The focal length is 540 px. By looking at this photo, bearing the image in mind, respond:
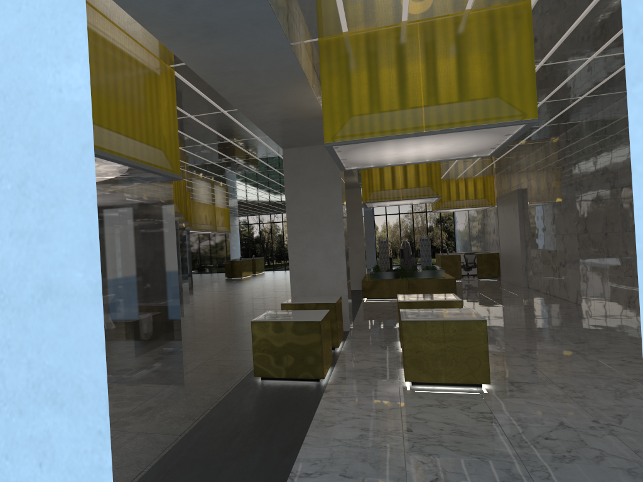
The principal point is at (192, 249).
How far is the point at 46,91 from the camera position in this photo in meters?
0.90

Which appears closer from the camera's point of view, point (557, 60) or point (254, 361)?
point (254, 361)

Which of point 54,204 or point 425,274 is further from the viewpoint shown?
point 425,274

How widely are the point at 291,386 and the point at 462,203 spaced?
1025 inches

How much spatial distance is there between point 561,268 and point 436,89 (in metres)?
15.4

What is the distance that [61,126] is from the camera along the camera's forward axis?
891mm

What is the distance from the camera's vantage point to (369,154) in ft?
33.3

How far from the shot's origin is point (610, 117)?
48.3 ft

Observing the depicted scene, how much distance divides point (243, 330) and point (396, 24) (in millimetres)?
10077

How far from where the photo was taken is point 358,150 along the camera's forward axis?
31.4 feet

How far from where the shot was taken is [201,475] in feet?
19.6

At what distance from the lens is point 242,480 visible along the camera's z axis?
5.80 meters

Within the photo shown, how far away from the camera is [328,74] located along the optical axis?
8.85 meters

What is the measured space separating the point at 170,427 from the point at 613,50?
10.8 meters

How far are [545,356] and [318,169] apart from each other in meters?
7.31

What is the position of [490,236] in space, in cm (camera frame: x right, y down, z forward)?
(1840, -79, 3299)

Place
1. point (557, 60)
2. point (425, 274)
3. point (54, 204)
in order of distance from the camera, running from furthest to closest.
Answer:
point (425, 274) > point (557, 60) > point (54, 204)

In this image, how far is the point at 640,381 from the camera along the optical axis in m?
8.71

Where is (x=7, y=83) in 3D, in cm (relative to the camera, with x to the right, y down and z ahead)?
(-32, -29, 93)

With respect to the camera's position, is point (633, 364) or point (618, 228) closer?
point (633, 364)

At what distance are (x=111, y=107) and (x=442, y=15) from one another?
206 inches

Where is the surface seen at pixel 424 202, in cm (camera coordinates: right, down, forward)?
(1059, -212, 2428)

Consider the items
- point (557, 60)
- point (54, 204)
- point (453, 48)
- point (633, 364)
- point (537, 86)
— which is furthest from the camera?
point (537, 86)
